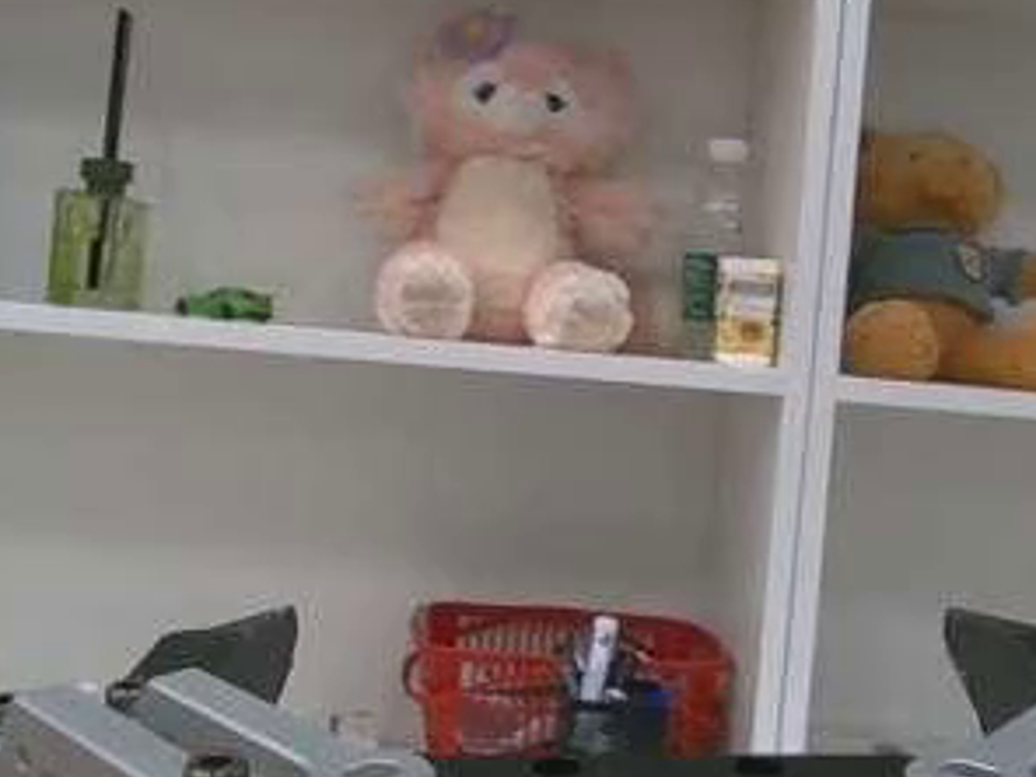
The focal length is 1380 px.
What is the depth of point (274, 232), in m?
1.191
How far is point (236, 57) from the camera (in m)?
1.187
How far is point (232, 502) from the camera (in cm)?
118.7
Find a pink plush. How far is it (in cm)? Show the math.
Location: (516, 232)
Opposite edges: (417, 171), (640, 189)
Size in the image = √((640 - 417)² + (189 - 171)²) = 224 px
Actual size ≈ 17.8 cm
Depth = focal length × actual size / size in the image = 1380 × 17.8 / 224 = 109.7 cm
